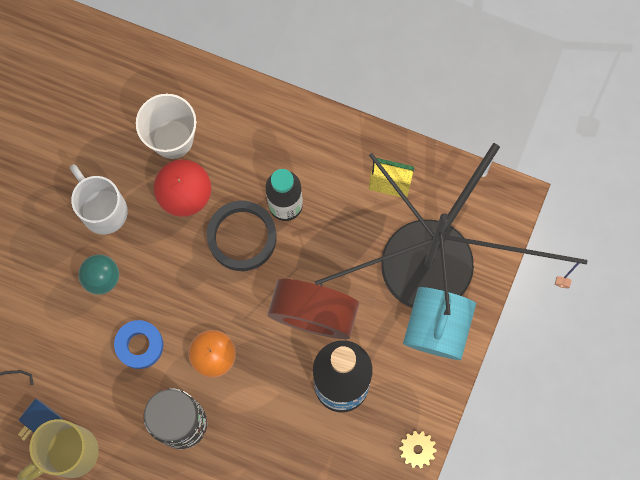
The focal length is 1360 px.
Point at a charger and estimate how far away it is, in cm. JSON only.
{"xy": [36, 417], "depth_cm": 185.4}
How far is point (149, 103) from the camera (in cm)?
191.2
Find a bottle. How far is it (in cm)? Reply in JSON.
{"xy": [284, 195], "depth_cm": 183.9}
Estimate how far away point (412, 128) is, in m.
2.918
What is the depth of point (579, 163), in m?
2.898
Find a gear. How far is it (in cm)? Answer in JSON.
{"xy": [423, 444], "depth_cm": 187.1}
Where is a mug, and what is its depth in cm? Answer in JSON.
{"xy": [61, 451], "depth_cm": 188.4}
